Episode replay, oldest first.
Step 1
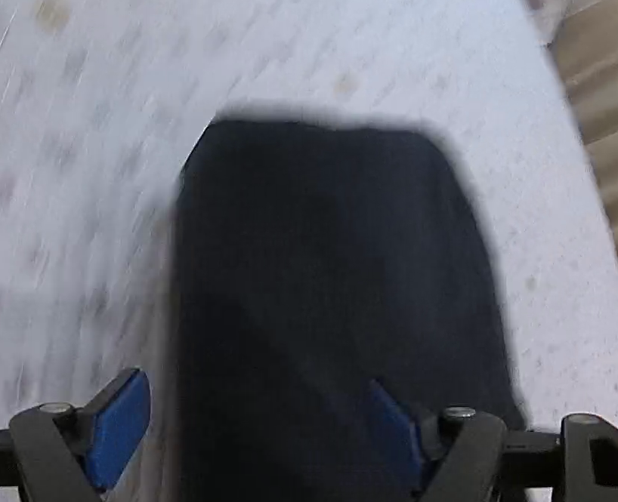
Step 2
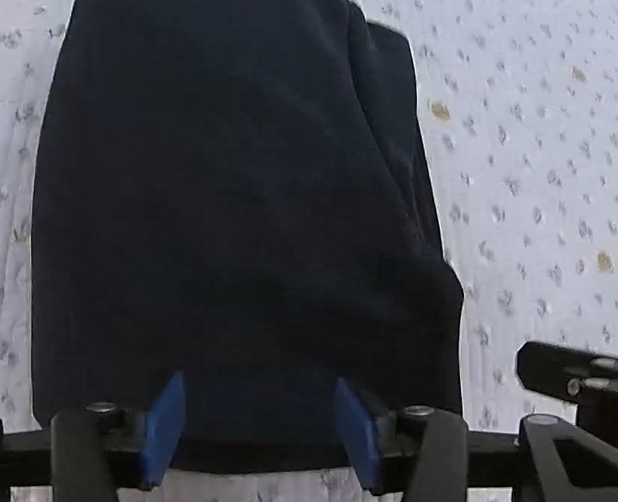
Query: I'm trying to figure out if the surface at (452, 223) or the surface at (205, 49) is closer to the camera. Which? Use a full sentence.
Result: Between the surface at (452, 223) and the surface at (205, 49), the lens is nearest to the surface at (205, 49).
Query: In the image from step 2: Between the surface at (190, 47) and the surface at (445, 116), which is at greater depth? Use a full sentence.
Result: Comparing how far the surface at (190, 47) and the surface at (445, 116) are from the camera, the farther is the surface at (445, 116).
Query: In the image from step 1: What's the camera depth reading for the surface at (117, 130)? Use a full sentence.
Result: Relative to the camera, the surface at (117, 130) sits at a depth of 10.7 in.
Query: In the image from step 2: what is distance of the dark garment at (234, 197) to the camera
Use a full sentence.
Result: Judging by eye, the dark garment at (234, 197) is 12.2 in from the camera.
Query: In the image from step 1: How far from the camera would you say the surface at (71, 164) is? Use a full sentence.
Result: The distance between the lens and the surface at (71, 164) is 9.7 in.
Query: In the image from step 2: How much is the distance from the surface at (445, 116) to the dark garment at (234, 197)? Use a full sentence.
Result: The real-world distance between the surface at (445, 116) and the dark garment at (234, 197) is approximately 10.0 in.
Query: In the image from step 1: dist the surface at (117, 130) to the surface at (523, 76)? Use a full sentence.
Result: The direct distance between the surface at (117, 130) and the surface at (523, 76) works out to 40.6 in.
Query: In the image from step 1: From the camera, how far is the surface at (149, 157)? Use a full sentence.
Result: The camera is separated from the surface at (149, 157) by 11.1 in.
